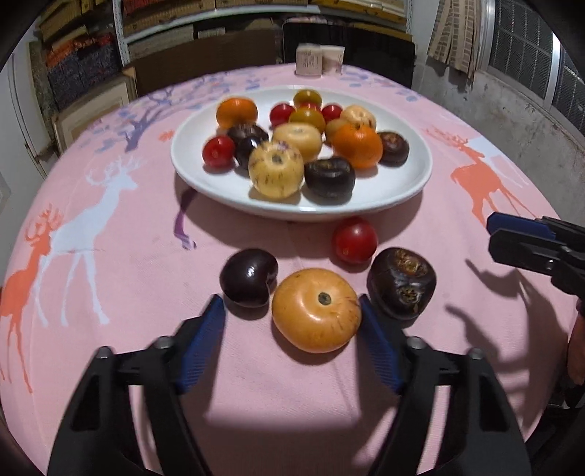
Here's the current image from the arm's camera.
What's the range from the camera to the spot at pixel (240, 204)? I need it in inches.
5.0in.
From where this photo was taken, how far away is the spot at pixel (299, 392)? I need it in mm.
97mm.
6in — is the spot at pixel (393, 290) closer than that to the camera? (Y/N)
Y.
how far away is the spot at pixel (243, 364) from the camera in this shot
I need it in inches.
4.2in.
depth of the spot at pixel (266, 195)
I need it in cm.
15.2cm.
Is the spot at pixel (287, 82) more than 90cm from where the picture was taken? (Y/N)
N.
